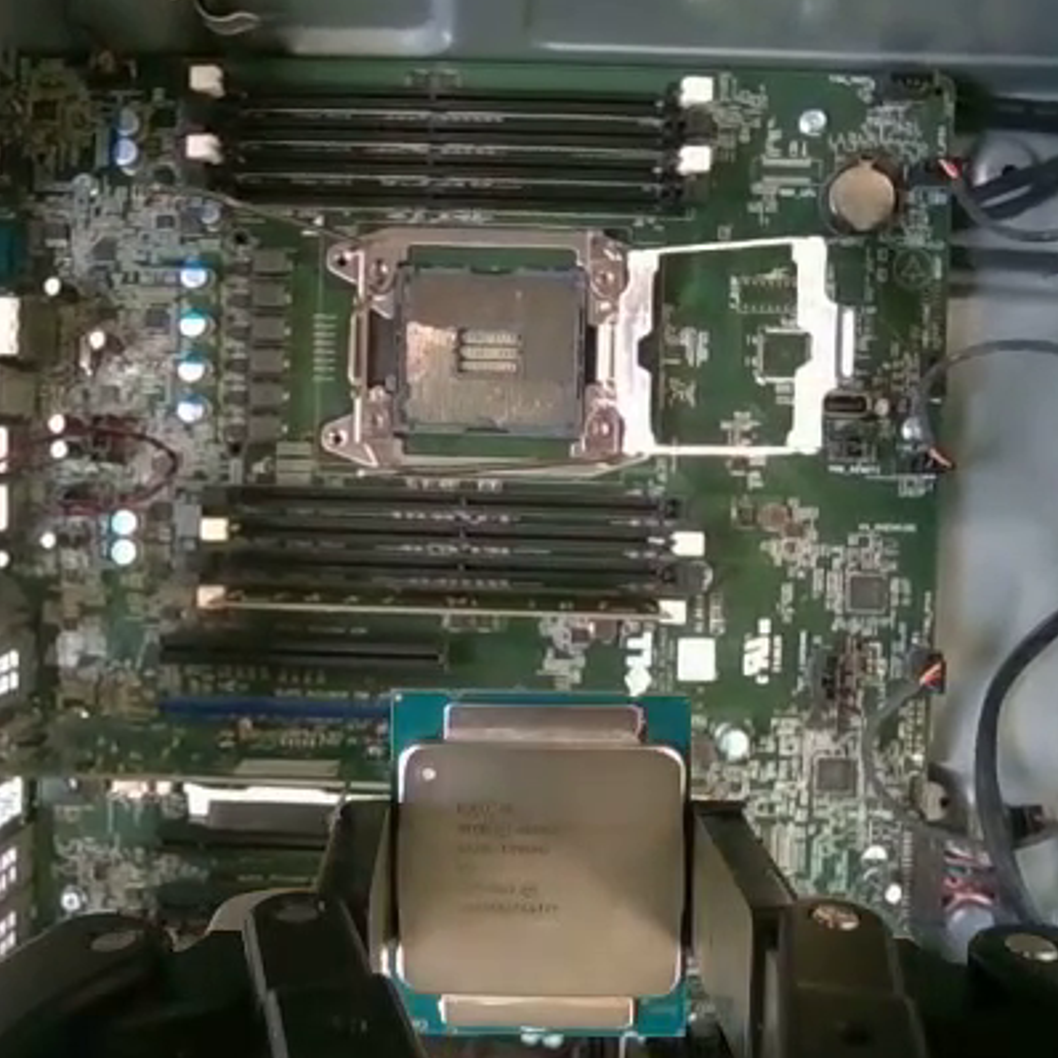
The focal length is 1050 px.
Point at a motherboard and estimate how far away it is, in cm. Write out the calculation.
Position in the image: (453, 373)
Edges: (14, 482), (931, 491)
Apparent span = sqrt((931 - 14)**2 + (491 - 482)**2) = 917 px
Actual span ~ 28.9 cm
Distance from the camera = focal length * actual span / apparent span = 1050 * 28.9 / 917 = 33.1 cm
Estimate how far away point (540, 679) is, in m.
0.34
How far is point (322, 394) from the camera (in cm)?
33.0
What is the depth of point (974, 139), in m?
0.34
